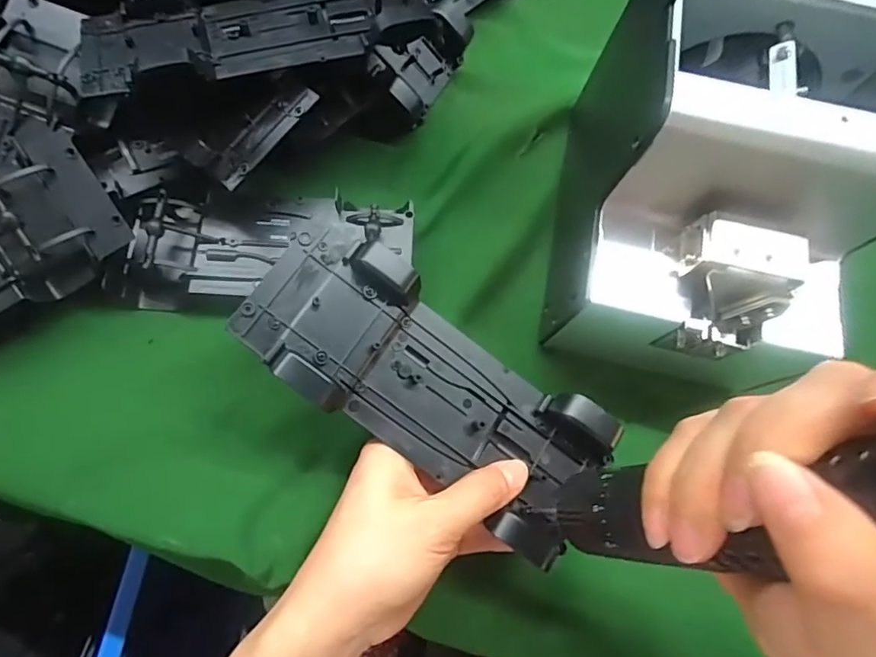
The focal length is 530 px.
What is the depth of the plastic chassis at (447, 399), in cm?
25.5
